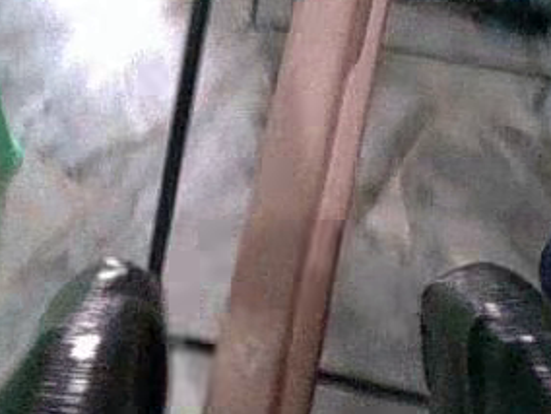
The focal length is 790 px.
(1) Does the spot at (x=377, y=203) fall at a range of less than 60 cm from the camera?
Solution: No.
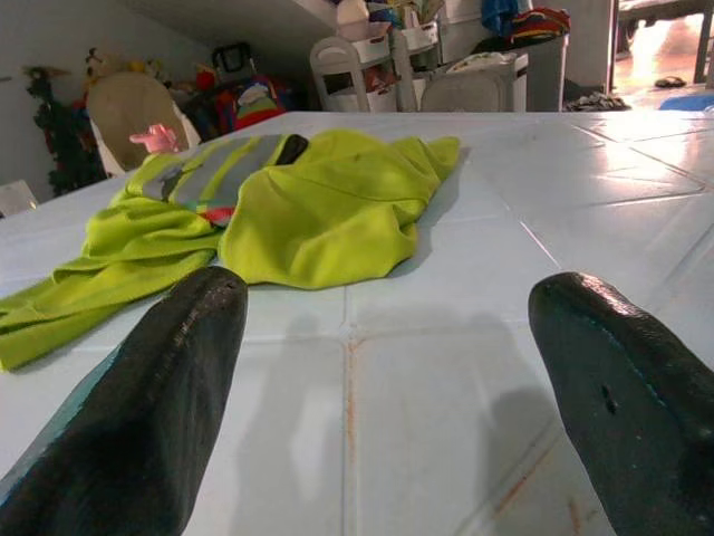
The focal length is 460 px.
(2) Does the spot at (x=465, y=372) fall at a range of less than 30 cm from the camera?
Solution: Yes.
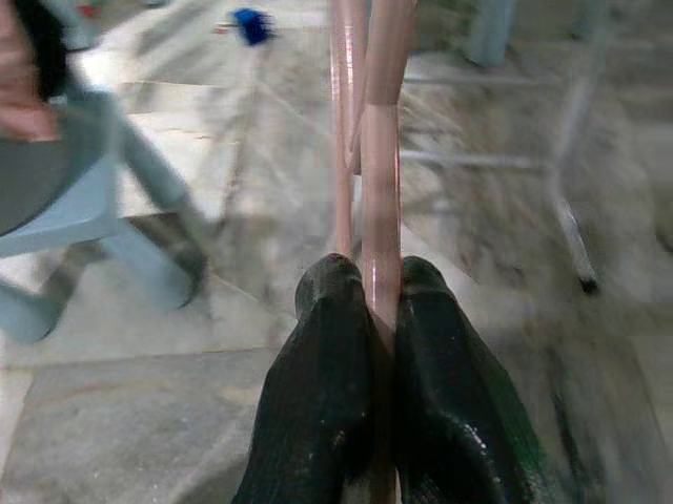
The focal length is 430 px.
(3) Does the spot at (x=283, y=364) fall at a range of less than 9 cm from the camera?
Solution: Yes.
